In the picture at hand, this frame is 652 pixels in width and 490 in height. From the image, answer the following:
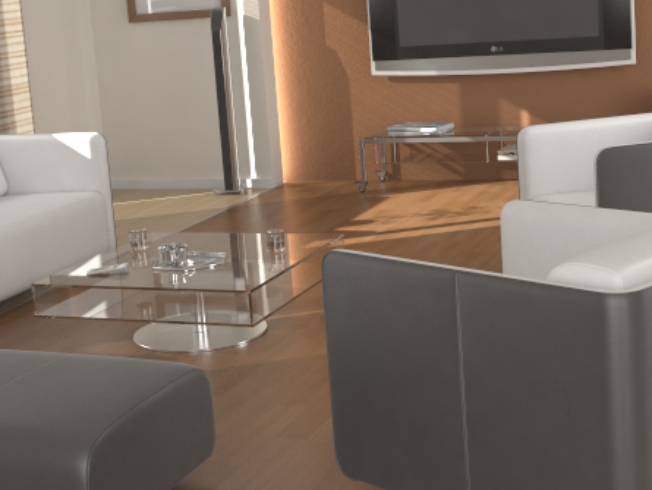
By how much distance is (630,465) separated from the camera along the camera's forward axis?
279 centimetres

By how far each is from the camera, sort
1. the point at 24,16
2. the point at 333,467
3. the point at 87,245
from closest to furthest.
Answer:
1. the point at 333,467
2. the point at 87,245
3. the point at 24,16

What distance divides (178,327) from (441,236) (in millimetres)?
1826

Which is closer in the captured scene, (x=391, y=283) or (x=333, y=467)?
(x=391, y=283)

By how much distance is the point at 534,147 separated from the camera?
5329 mm

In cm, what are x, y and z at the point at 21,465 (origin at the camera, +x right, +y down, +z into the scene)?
(-73, 53, 310)

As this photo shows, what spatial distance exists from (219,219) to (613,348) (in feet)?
15.8

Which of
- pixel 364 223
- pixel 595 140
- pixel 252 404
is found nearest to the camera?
pixel 252 404

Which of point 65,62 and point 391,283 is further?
point 65,62

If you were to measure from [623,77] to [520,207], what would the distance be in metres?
4.12

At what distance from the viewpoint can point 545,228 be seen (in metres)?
3.69

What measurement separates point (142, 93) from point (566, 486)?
6061 millimetres

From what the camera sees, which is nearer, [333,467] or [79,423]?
[79,423]

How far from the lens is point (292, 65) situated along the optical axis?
8.35m

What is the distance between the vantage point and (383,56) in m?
8.01

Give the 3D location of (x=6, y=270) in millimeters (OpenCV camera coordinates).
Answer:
(-1377, 111, 5546)

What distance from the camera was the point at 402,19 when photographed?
7.92 m

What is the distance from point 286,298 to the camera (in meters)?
4.74

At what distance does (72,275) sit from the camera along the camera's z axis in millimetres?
4878

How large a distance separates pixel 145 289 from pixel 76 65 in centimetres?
412

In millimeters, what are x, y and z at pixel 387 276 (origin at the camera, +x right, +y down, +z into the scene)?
(148, 76, 3182)

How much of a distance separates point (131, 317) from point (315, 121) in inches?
153

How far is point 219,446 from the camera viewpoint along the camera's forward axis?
12.7ft
